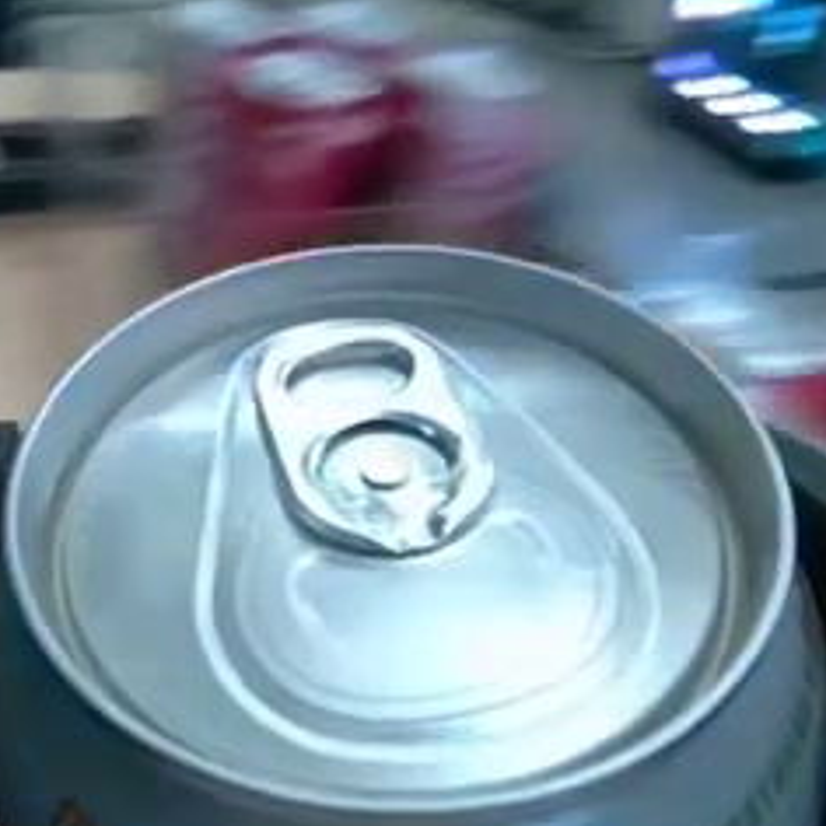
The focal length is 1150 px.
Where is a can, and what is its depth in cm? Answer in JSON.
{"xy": [404, 687], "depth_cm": 7.5}
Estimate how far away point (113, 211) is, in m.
0.625
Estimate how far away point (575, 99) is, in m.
3.445
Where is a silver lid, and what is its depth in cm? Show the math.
Location: (397, 502)
Endpoints: (8, 530), (789, 530)
Size in the image = 789 - 8 = 781 px
True size ~ 5.6 cm
Distance from the camera = focal length * true size / size in the image = 1150 * 5.6 / 781 = 8.2 cm
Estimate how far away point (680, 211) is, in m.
2.854
